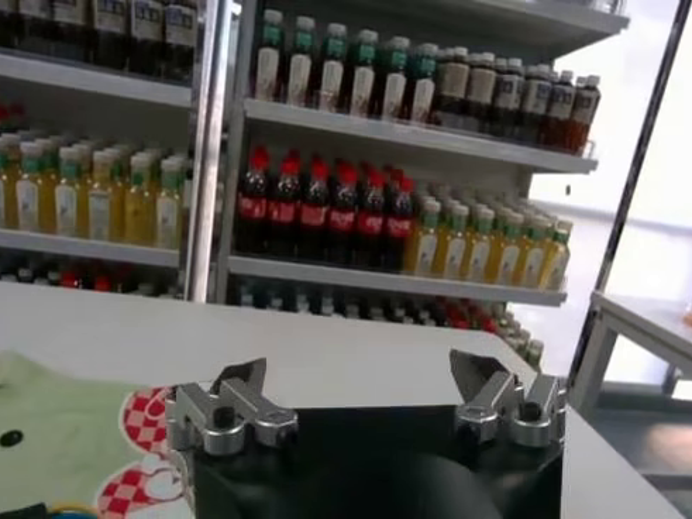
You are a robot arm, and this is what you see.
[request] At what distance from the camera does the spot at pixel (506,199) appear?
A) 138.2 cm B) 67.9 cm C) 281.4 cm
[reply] A
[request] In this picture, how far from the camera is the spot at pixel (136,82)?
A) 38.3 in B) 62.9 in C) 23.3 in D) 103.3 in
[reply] A
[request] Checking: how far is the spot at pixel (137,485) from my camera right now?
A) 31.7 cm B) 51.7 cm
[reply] A
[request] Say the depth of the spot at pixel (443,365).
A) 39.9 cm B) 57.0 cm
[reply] B
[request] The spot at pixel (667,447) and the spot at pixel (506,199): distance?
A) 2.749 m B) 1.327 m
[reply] B
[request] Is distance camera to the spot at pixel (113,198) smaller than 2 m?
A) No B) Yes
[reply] B
